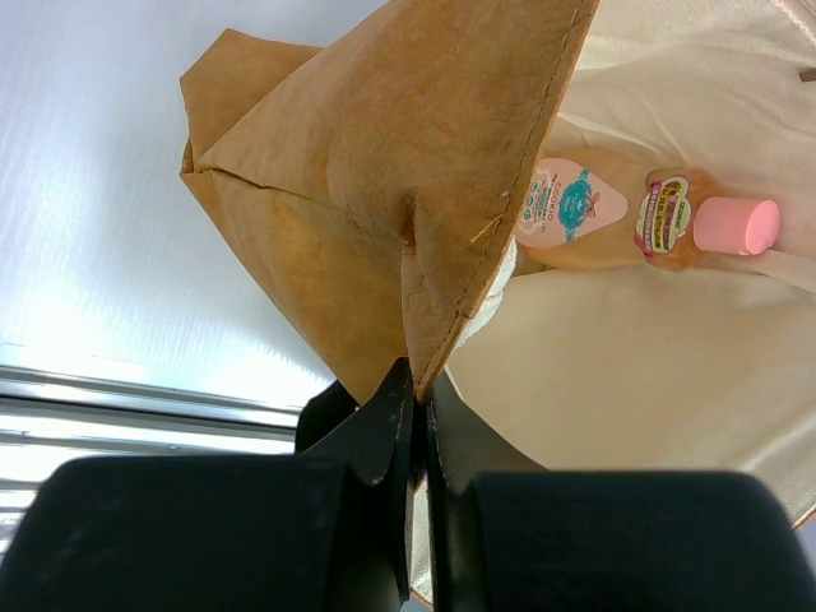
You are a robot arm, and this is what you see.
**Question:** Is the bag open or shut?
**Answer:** open

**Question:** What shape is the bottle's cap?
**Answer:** The cap is a cylinder.

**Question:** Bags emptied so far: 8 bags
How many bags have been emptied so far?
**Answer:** So far, 8 bags have been emptied.

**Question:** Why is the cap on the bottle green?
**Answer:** The bottle's cap is not green; it is pink.

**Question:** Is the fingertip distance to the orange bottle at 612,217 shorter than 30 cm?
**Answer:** Yes

